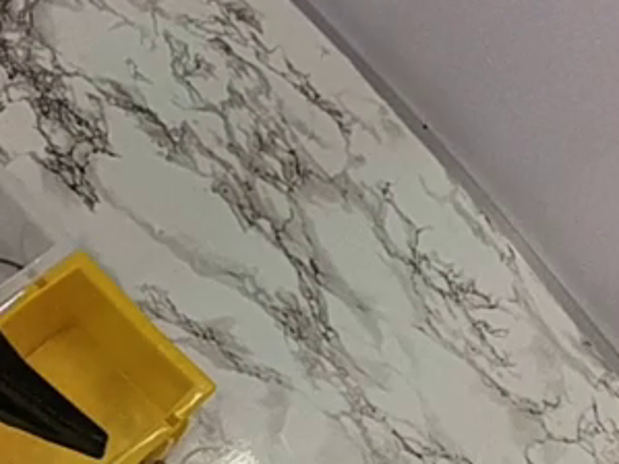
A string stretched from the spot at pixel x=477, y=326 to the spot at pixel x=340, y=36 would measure 350mm.
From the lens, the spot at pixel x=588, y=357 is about 616mm away.
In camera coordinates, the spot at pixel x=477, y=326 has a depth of 590mm.
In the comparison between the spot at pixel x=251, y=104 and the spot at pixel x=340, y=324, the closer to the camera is the spot at pixel x=340, y=324.
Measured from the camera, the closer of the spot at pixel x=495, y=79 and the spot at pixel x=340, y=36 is the spot at pixel x=495, y=79.
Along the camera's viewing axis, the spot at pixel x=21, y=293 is 389mm out.
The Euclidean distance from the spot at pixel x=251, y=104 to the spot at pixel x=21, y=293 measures 316mm.
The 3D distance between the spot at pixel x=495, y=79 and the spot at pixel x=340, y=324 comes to 270mm.
